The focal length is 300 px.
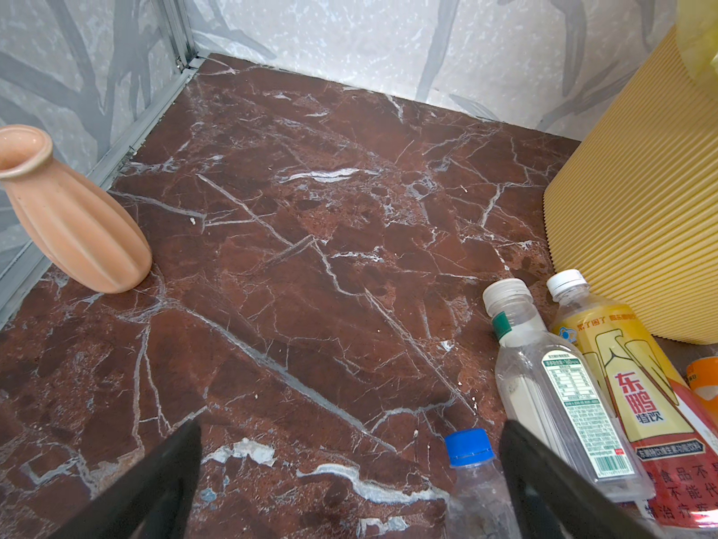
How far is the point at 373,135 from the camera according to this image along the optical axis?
417 millimetres

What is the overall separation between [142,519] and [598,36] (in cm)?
60.4

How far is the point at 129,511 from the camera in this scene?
6.5 centimetres

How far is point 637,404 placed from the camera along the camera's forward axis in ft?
0.752

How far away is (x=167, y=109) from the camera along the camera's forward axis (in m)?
0.380

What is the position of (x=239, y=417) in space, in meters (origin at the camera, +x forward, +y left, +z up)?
(0.232, 0.093, -0.108)

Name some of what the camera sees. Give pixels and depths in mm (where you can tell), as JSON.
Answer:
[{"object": "yellow-and-red labelled bottle", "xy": [647, 410], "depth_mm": 225}, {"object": "bin wall", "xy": [666, 210], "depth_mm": 244}, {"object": "orange ribbed vase", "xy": [69, 219], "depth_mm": 190}, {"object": "white-capped clear bottle", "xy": [558, 396]}, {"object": "blue-capped bottle", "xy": [466, 449], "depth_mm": 208}]

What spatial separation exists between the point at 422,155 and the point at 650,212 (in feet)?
0.794

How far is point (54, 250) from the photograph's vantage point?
0.648ft

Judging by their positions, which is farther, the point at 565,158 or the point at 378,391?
the point at 565,158

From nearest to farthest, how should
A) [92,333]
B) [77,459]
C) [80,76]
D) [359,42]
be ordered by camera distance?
[77,459] → [92,333] → [80,76] → [359,42]

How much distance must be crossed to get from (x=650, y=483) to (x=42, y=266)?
0.493 m

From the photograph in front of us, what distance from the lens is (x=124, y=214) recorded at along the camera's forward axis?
232 mm

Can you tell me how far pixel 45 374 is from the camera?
0.223m

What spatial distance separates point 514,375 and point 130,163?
0.436 m

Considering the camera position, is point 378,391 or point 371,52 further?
point 371,52

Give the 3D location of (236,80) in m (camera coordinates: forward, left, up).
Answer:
(0.429, 0.177, 0.255)

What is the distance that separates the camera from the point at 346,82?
18.89 inches
